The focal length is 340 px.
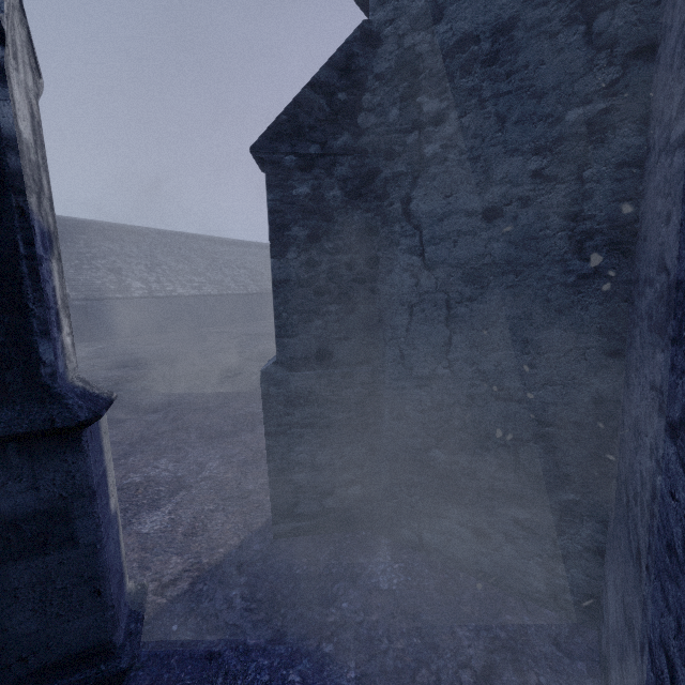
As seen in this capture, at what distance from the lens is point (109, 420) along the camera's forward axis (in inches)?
348

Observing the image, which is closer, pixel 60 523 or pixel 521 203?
pixel 60 523

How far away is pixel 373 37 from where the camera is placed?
3.66m

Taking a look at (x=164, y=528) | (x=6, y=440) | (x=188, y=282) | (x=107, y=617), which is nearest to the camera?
(x=6, y=440)

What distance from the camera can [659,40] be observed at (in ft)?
7.86

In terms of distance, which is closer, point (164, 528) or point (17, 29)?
point (17, 29)

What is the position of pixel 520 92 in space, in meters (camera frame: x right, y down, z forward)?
(1.58, -2.21, 3.03)

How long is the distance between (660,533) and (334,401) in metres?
3.15

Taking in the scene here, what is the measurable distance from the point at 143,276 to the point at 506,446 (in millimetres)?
30066

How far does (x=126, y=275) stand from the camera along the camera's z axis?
26188mm

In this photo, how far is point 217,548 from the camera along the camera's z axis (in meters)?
4.38

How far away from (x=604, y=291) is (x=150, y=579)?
18.1ft

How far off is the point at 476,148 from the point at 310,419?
344 cm

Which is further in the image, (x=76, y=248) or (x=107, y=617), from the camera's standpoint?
(x=76, y=248)

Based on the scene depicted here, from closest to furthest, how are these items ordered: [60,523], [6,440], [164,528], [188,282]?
[6,440] → [60,523] → [164,528] → [188,282]

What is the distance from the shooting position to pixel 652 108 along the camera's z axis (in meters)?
2.48

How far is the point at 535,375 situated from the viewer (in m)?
3.25

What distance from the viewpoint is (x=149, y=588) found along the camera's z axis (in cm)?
382

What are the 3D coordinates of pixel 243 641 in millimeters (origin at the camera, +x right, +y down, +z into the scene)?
(-930, 2811, 3219)

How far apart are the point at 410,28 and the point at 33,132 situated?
3.49m

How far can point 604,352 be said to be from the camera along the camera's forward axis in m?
2.93

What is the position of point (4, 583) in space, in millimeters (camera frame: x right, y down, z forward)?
(-2388, 1707, 2422)

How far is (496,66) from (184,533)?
6.40 meters
